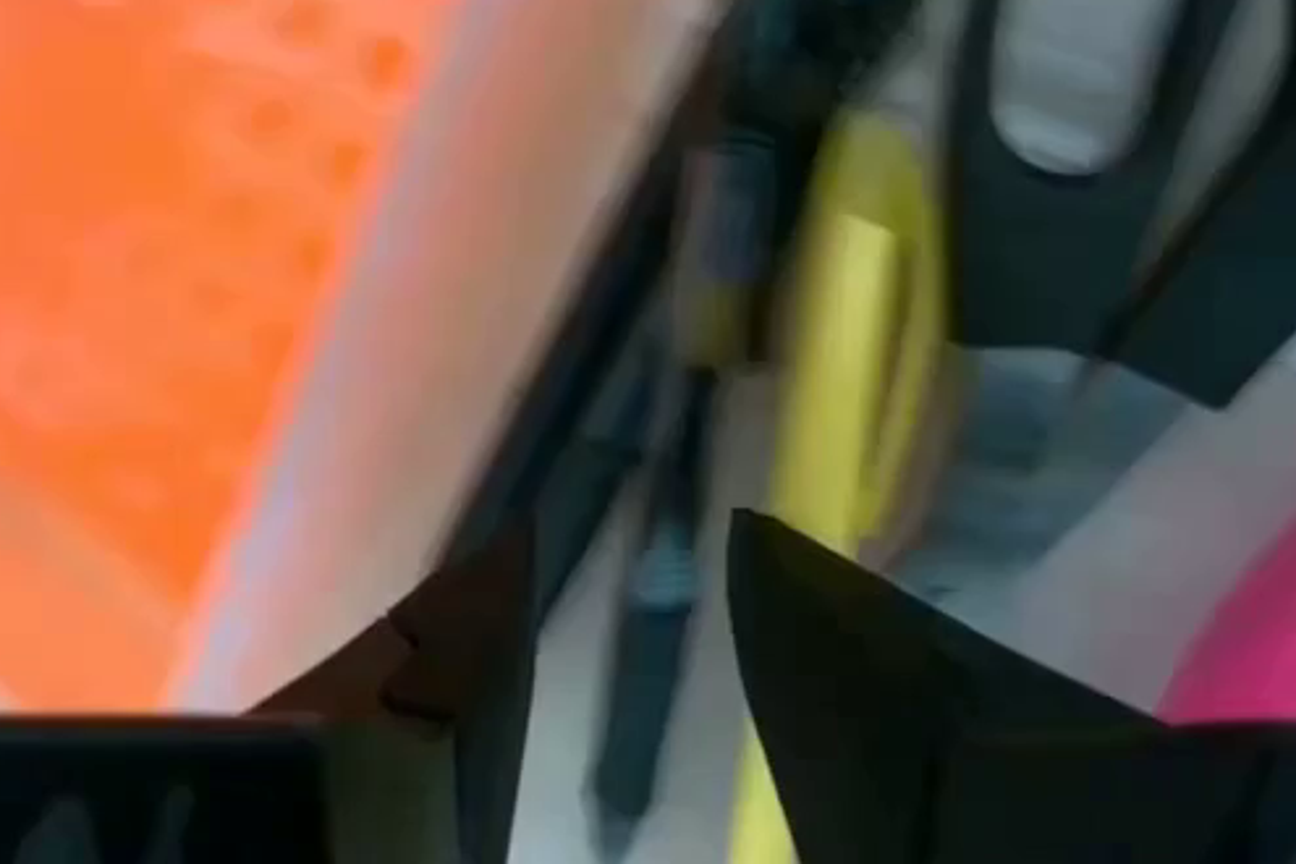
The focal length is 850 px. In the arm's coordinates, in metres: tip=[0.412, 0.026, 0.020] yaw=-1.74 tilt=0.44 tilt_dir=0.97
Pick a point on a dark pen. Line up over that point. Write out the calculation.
Dark pen: at (642, 629)
Going straight down, the gripper lands at: (652, 520)
Offset right in the image ≈ 0.000 m
Offset up in the image ≈ -0.017 m
Image right, in the arm's axes = (cos(yaw), sin(yaw)) = (cos(-1.74), sin(-1.74)) = (-0.168, -0.986)
Image up, in the arm's axes = (-sin(yaw), cos(yaw)) = (0.986, -0.168)
Move = offset right * image right + offset up * image up = 0.000 * (-0.168, -0.986) + (-0.017) * (0.986, -0.168) = (-0.017, 0.003) m
Goal = tip + move = (0.412, 0.026) + (-0.017, 0.003) = (0.395, 0.029) m
Length of the move = sqrt((-0.017)^2 + 0.003^2) = 0.017 m
Lined up already (within 0.02 m)? 0.017 < 0.02, so yes
